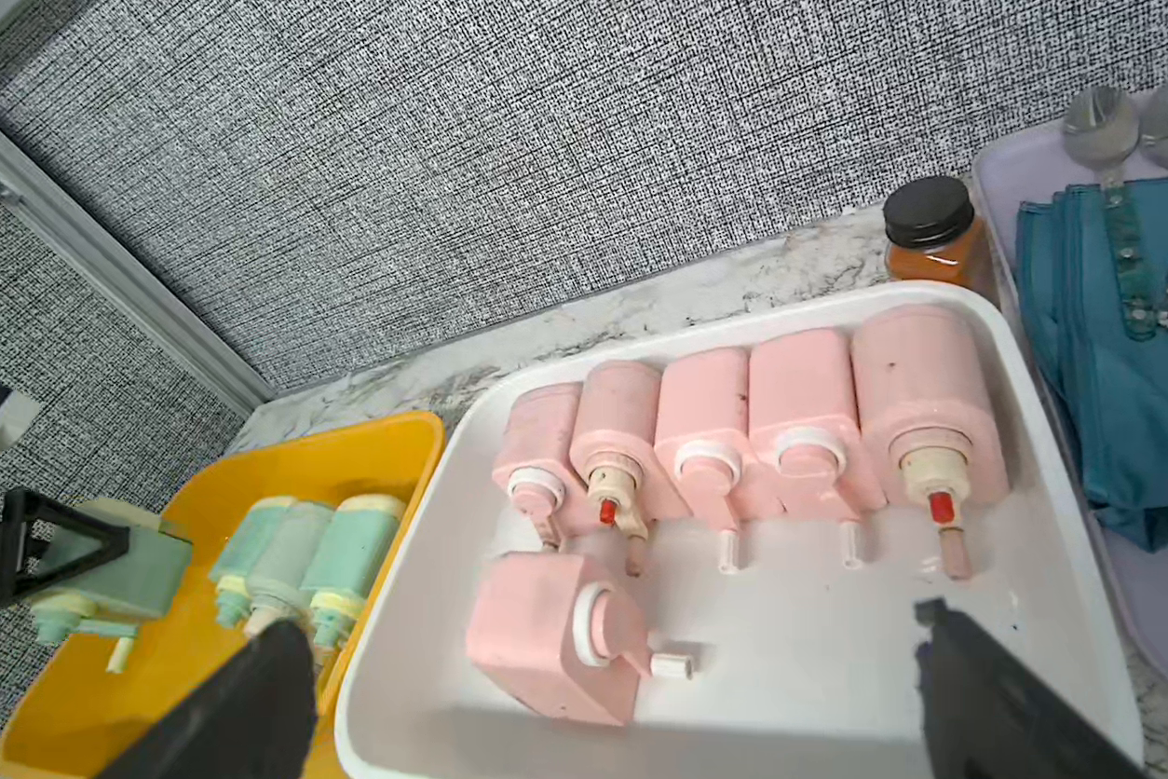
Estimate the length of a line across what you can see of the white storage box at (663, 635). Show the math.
Actual size ≈ 35.9 cm
Edges: (339, 707), (1088, 542)
Size in pixels = √((1088 − 339)² + (707 − 542)²) = 767 px
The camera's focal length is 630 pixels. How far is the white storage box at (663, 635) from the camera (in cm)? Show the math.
Depth = focal length × actual size ÷ size in pixels = 630 × 35.9 ÷ 767 = 29.5 cm
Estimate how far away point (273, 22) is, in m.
0.593
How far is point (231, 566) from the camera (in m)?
0.461
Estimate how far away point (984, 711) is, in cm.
7.9
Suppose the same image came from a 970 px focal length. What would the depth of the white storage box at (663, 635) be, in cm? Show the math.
Depth = focal length × actual size ÷ size in pixels = 970 × 35.9 ÷ 767 = 45.4 cm
